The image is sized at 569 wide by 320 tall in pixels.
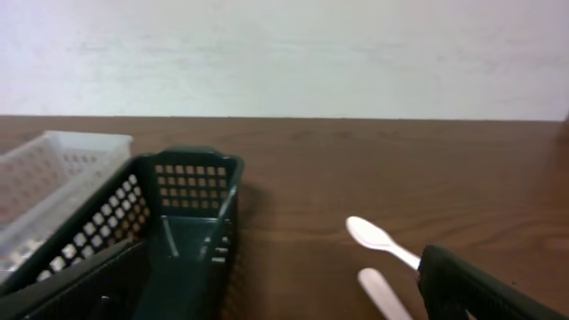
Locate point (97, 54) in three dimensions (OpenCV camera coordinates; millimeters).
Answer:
(-365, -206, 565)

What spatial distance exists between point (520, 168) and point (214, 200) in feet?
1.529

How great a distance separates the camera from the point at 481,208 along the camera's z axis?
1.208 feet

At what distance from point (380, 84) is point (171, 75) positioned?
419 mm

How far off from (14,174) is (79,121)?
340 mm

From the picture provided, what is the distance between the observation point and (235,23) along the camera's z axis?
0.519 metres

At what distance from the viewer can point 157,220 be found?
0.342 metres

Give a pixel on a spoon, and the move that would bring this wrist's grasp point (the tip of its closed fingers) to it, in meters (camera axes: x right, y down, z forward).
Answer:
[373,238], offset (0.101, 0.053, 0.222)

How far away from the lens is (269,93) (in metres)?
0.587

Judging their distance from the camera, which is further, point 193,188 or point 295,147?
point 295,147

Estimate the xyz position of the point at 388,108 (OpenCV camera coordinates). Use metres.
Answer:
(0.222, -0.105, 0.596)

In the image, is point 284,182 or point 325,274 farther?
point 284,182

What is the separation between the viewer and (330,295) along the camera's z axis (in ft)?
0.877

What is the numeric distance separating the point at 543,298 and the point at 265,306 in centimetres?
25.5

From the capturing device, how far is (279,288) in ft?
0.899

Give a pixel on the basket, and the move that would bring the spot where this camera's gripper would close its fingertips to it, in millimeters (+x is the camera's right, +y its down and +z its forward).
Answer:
(191, 191), offset (-105, 4, 241)

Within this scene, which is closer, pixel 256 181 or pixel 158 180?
pixel 158 180

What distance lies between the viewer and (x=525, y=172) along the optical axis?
0.437 metres

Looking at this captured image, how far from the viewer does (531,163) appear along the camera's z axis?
1.506 ft
